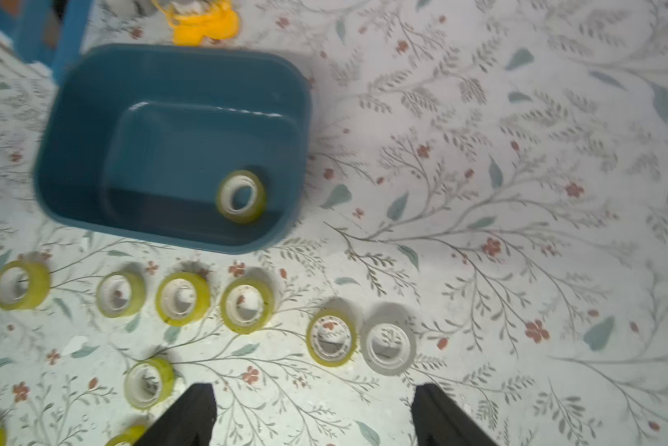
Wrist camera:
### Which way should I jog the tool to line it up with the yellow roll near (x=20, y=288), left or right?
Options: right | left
left

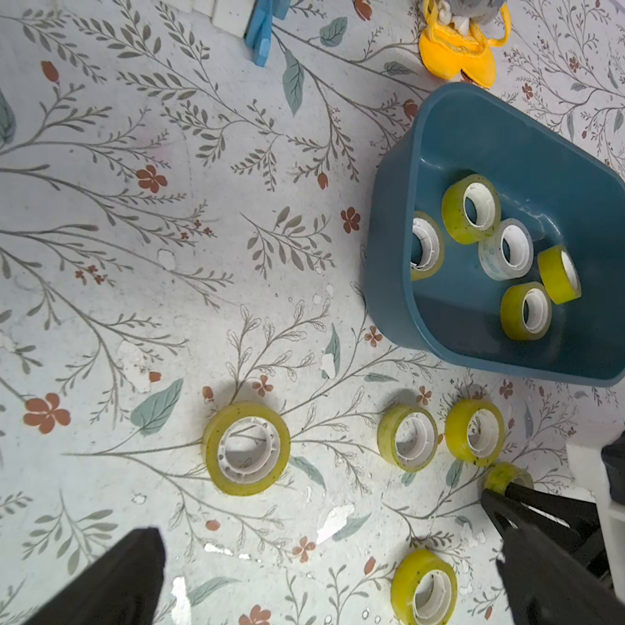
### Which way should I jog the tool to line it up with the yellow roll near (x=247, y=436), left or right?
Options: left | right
left

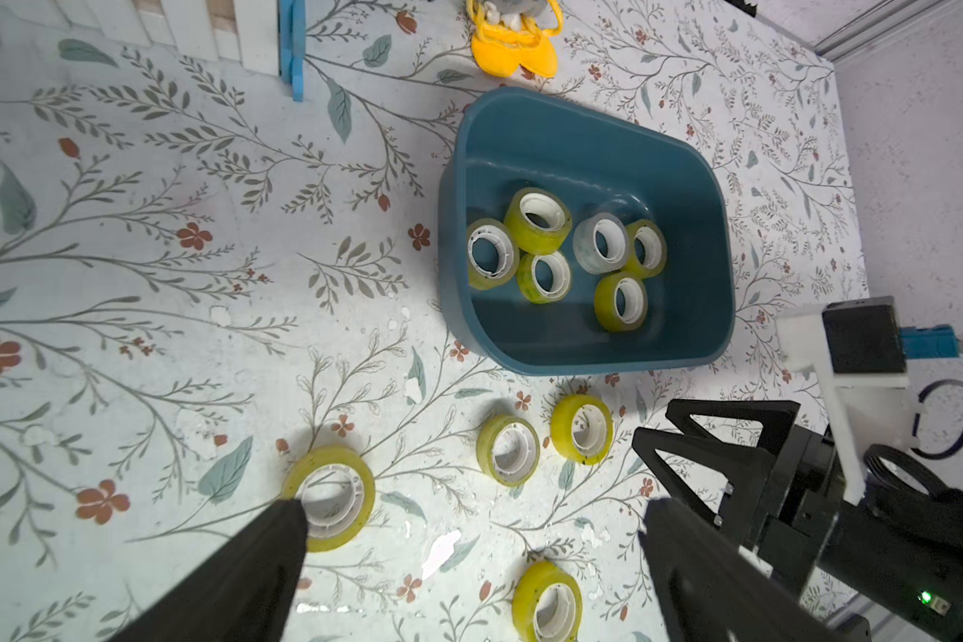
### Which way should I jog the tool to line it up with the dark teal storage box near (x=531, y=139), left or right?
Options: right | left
right

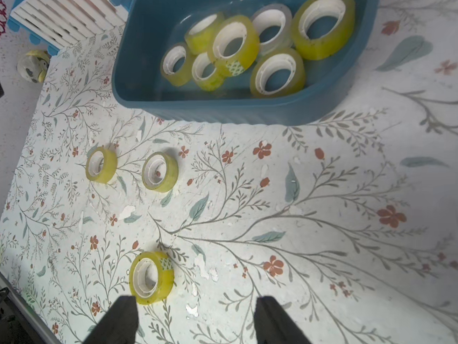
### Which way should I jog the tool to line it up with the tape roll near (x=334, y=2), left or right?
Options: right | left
right

